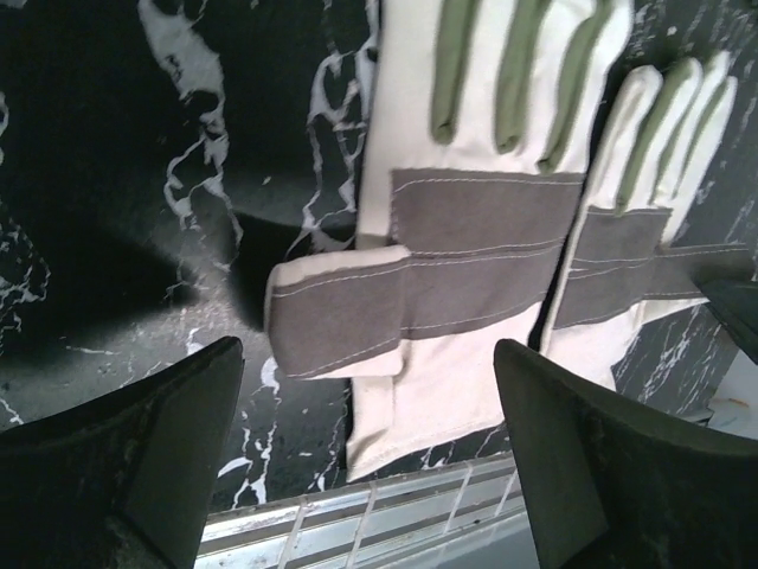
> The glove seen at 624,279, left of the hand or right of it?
From what I can see, right.
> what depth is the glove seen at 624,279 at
Its depth is about 12.2 in.
